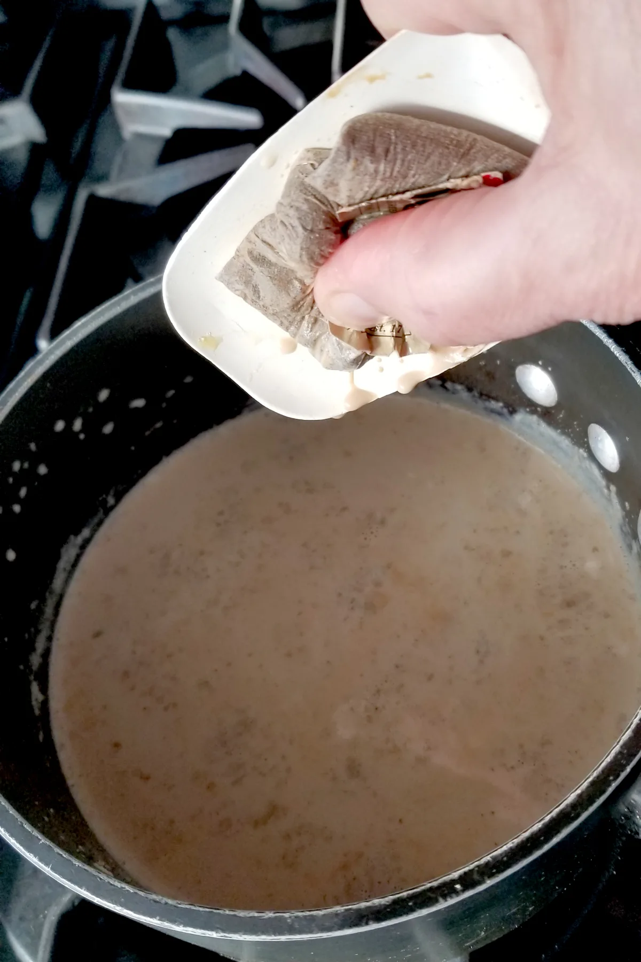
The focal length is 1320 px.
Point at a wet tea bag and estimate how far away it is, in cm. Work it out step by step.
Pixel: (348, 206)
Edge pixels: (267, 316), (446, 128)
Apparent span = √((446 - 267)² + (316 - 128)²) = 260 px
Physical span ≈ 5.8 cm
Depth = focal length × physical span / apparent span = 1320 × 5.8 / 260 = 29.4 cm
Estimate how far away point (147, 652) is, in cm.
38.5
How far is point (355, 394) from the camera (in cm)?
37.4
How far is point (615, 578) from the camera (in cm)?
38.9
